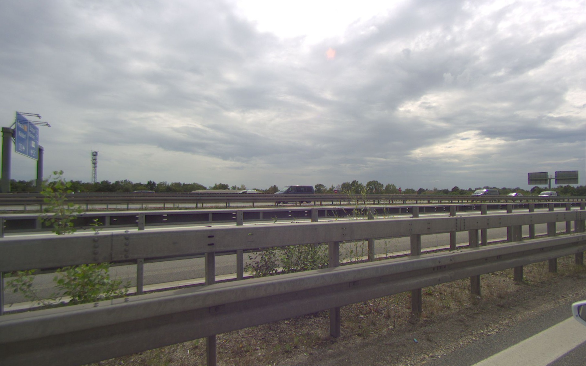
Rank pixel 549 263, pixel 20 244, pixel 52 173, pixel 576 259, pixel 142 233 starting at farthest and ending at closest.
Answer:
pixel 142 233 → pixel 20 244 → pixel 576 259 → pixel 549 263 → pixel 52 173

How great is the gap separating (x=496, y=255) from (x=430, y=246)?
3.17 metres

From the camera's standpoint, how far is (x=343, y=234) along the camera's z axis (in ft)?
9.85

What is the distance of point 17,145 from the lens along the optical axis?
3189cm

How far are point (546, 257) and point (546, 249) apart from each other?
1373 mm

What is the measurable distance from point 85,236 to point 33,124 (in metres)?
41.6

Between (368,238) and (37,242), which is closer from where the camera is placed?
(368,238)

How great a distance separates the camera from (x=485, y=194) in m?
37.3

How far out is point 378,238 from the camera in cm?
393

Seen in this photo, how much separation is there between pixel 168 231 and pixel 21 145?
1431 inches

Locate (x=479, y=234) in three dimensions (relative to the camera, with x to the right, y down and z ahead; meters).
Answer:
(4.75, 1.22, 7.73)

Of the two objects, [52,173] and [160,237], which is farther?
[160,237]

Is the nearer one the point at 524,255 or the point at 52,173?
the point at 52,173

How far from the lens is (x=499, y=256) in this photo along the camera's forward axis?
4.09 m

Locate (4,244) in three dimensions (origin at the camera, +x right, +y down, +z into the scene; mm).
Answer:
(-6705, 1302, 6920)

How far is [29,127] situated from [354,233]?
46.8 metres

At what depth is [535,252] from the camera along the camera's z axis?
15.3ft

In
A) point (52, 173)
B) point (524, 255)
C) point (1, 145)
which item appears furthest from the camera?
point (1, 145)

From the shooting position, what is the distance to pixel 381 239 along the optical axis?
401cm

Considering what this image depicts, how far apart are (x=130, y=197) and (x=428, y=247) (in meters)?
16.7

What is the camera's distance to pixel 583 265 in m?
5.94

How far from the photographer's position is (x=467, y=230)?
14.7ft

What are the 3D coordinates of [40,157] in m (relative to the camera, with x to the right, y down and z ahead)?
(-35.93, -3.79, 42.37)
